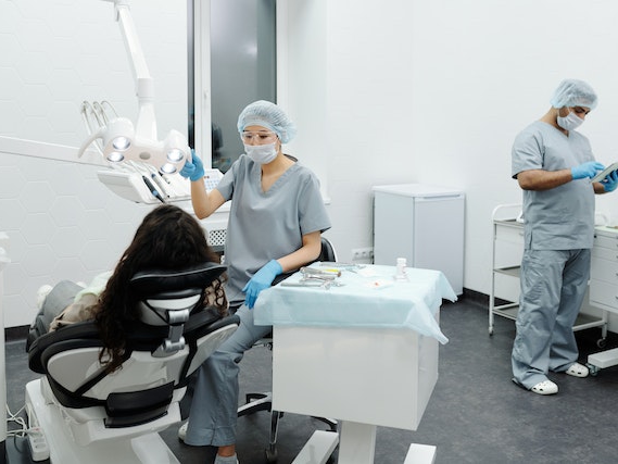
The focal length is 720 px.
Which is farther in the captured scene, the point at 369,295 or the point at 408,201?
the point at 408,201

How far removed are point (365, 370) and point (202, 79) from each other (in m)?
3.03

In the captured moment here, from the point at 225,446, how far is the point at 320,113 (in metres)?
2.86

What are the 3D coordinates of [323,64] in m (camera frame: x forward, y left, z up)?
(4.77, -0.09, 1.12)

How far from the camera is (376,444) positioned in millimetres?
2812

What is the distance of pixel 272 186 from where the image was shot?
2.80 metres

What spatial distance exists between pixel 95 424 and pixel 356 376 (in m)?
0.76

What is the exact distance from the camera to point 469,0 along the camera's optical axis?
4.65m

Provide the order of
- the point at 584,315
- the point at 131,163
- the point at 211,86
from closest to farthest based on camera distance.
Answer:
the point at 131,163 → the point at 584,315 → the point at 211,86

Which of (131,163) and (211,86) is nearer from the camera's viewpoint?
(131,163)

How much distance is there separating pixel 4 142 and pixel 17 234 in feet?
5.92

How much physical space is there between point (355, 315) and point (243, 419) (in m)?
1.19

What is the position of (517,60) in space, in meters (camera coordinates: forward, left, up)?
(4.35, -1.27, 1.05)

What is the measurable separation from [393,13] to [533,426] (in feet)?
10.2

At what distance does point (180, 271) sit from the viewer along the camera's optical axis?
1922 millimetres

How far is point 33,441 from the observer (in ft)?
8.68

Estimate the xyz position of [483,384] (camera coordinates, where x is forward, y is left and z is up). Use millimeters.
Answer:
(3452, -848, -737)

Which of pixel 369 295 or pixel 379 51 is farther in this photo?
pixel 379 51

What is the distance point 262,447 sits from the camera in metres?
2.82

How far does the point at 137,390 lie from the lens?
79.3 inches

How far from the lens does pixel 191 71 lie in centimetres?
468

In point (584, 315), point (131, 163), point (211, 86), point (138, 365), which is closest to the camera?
point (138, 365)

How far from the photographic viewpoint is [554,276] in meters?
3.37
